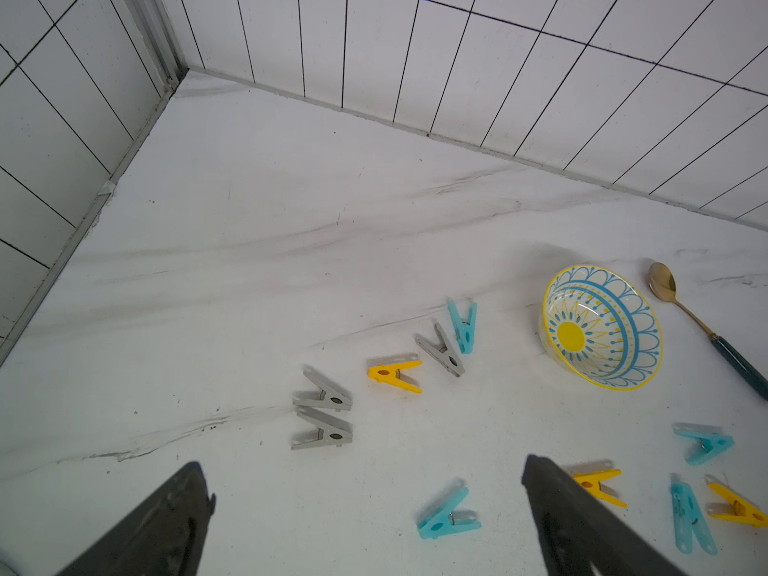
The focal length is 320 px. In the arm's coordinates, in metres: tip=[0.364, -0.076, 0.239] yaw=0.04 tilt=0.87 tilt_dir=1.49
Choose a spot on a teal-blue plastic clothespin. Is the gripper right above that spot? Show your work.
Teal-blue plastic clothespin: at (462, 327)
Going straight down, the gripper lands at: (325, 445)
Offset right in the picture ≈ 0.144 m
Offset up in the picture ≈ 0.109 m
Picture right, in the arm's axes = (cos(yaw), sin(yaw)) = (cos(0.04), sin(0.04)) = (0.999, 0.040)
Picture up, in the arm's axes = (-sin(yaw), cos(yaw)) = (-0.040, 0.999)
Move = offset right × picture right + offset up × picture up = 0.144 × (0.999, 0.040) + 0.109 × (-0.040, 0.999) = (0.139, 0.115) m
New position = tip + move = (0.364, -0.076) + (0.139, 0.115) = (0.503, 0.039) m
Length of the move = √(0.139² + 0.115²) = 0.180 m
Lined up (within 0.02 m)? 0.180 ≥ 0.02, so no
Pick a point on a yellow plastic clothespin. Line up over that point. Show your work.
Yellow plastic clothespin: at (386, 373)
Going straight down, the gripper lands at: (325, 445)
Offset right in the picture ≈ 0.060 m
Offset up in the picture ≈ 0.063 m
Picture right, in the arm's axes = (cos(yaw), sin(yaw)) = (cos(0.04), sin(0.04)) = (0.999, 0.040)
Picture up, in the arm's axes = (-sin(yaw), cos(yaw)) = (-0.040, 0.999)
Move = offset right × picture right + offset up × picture up = 0.060 × (0.999, 0.040) + 0.063 × (-0.040, 0.999) = (0.057, 0.065) m
New position = tip + move = (0.364, -0.076) + (0.057, 0.065) = (0.421, -0.011) m
Length of the move = √(0.057² + 0.065²) = 0.086 m
Lined up before the move (within 0.02 m)? 0.086 ≥ 0.02, so no
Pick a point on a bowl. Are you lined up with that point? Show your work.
Bowl: at (600, 334)
Going straight down, the gripper lands at: (325, 445)
Offset right in the picture ≈ 0.299 m
Offset up in the picture ≈ 0.103 m
Picture right, in the arm's axes = (cos(yaw), sin(yaw)) = (cos(0.04), sin(0.04)) = (0.999, 0.040)
Picture up, in the arm's axes = (-sin(yaw), cos(yaw)) = (-0.040, 0.999)
Move = offset right × picture right + offset up × picture up = 0.299 × (0.999, 0.040) + 0.103 × (-0.040, 0.999) = (0.295, 0.115) m
New position = tip + move = (0.364, -0.076) + (0.295, 0.115) = (0.659, 0.039) m
Length of the move = √(0.295² + 0.115²) = 0.317 m
Lined up (within 0.02 m)? 0.317 ≥ 0.02, so no
